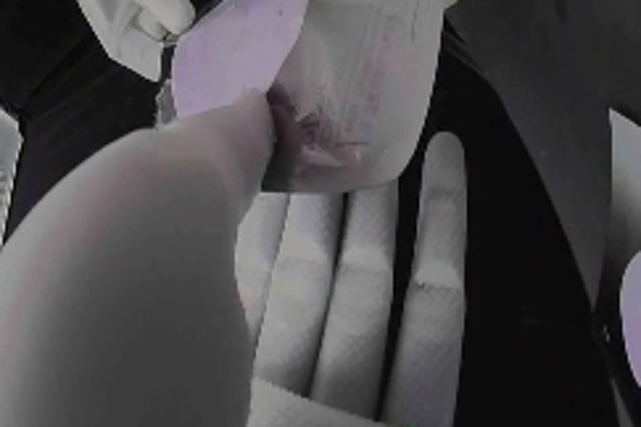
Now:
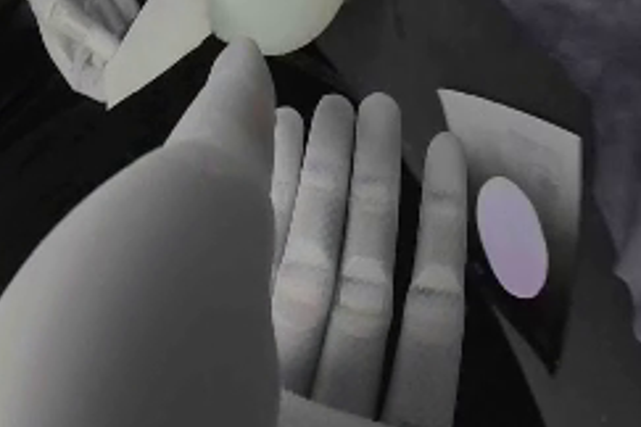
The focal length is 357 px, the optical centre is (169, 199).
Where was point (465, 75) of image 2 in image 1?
out of view
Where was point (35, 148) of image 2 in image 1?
[106, 90]
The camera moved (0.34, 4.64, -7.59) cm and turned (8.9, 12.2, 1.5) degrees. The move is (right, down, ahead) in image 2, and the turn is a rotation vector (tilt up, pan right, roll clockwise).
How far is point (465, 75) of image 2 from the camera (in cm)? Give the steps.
Match in image 1: out of view, so can't triangulate
Estimated depth: about 21.2 cm
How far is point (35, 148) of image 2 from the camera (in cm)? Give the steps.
Match in image 1: (106, 90)
Lens distortion: too large to triangulate
Estimated depth: about 146.2 cm
